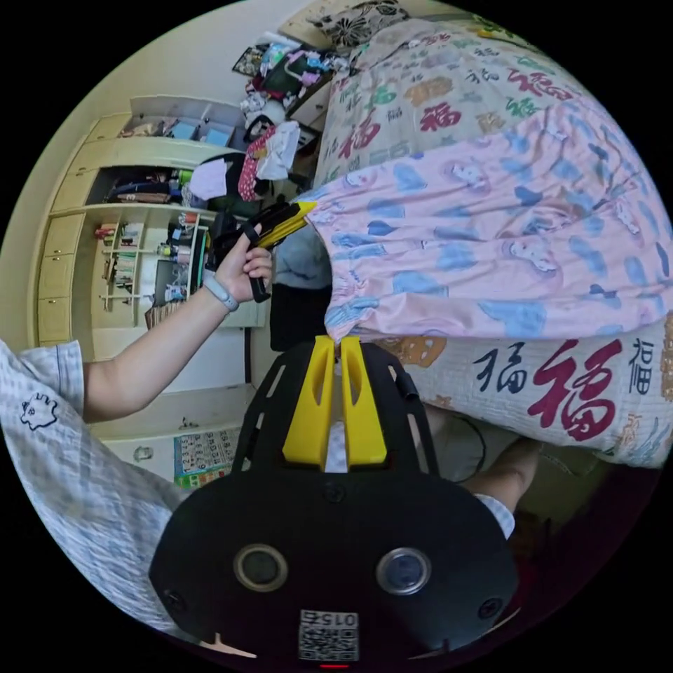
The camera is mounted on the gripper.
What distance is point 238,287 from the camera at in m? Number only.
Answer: 0.28
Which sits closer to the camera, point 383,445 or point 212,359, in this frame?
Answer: point 383,445
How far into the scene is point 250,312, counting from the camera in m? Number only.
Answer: 1.87
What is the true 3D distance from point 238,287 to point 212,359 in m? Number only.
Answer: 2.21
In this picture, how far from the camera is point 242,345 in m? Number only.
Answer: 2.29
